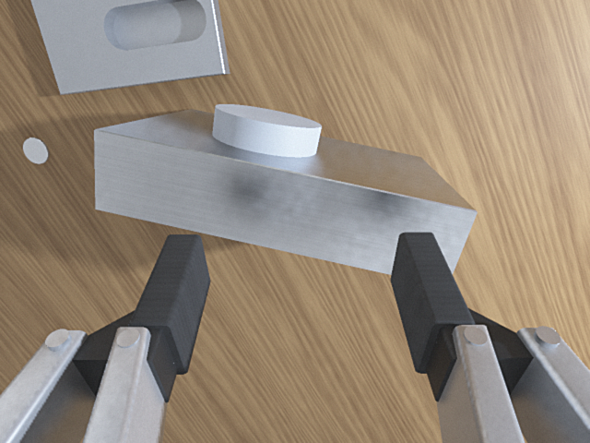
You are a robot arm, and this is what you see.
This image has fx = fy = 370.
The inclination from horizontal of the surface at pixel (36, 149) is 0 deg.
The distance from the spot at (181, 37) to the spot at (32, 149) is 13.5 cm.
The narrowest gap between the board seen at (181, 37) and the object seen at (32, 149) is 4.2 cm.
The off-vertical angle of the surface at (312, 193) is 90 deg.
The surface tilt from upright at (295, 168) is 1 deg.
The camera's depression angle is 68 deg.
